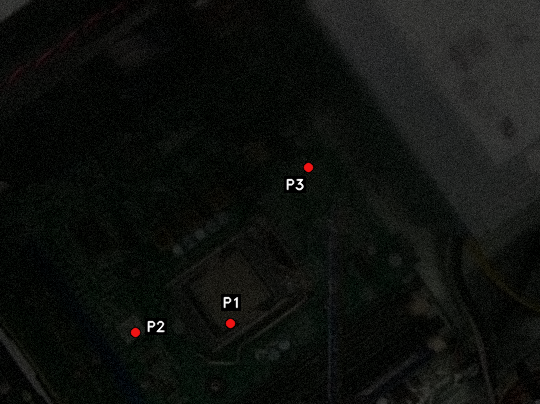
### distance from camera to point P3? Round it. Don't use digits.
Thirty-four centimetres.

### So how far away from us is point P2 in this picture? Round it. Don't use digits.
Thirty-four centimetres.

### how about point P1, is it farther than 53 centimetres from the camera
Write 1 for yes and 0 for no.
0

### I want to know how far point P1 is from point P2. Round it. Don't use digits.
Five centimetres.

